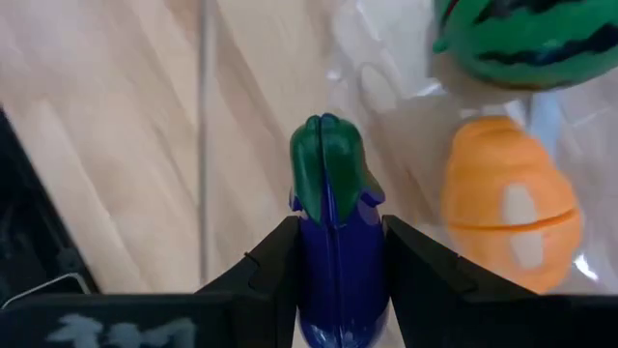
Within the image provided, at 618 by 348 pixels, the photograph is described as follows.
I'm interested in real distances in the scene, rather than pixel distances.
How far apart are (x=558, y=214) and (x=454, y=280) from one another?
6.9cm

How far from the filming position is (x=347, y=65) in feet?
0.48

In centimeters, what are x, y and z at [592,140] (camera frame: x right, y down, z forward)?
(11.2, -1.4, 12.3)

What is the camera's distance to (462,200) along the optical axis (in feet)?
0.37

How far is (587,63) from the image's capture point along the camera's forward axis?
7.9 centimetres

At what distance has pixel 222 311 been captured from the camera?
0.04 metres

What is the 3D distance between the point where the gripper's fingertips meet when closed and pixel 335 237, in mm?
28

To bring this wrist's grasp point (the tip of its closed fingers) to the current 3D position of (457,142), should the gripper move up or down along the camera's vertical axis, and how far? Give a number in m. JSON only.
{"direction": "up", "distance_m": 0.031}

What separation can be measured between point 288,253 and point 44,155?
23.5 centimetres

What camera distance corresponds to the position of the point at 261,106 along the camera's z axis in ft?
0.54

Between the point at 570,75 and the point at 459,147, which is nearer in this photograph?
the point at 570,75

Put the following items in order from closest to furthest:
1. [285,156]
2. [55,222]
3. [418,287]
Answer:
[418,287], [285,156], [55,222]

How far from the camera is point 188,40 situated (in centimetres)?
17.0

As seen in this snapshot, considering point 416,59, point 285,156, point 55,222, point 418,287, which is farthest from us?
point 55,222

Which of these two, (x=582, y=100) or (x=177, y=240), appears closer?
(x=582, y=100)

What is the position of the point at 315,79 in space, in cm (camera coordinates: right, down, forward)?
(0.2, -4.7, 15.3)

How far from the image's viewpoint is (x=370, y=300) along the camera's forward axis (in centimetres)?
8.4

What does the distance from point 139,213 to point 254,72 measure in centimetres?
11.9

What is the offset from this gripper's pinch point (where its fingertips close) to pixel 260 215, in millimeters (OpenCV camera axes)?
(-38, 3, 64)

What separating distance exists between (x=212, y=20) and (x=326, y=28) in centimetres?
6.3

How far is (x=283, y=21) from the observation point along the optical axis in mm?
153

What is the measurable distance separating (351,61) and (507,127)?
0.07 metres

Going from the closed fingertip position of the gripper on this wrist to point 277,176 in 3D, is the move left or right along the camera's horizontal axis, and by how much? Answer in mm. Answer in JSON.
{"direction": "left", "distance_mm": 28}

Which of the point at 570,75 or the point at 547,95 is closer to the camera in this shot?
the point at 570,75

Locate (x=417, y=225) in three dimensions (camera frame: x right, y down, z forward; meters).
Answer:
(0.051, 0.024, 0.149)

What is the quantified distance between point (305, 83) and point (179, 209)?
0.355ft

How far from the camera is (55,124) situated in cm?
21.2
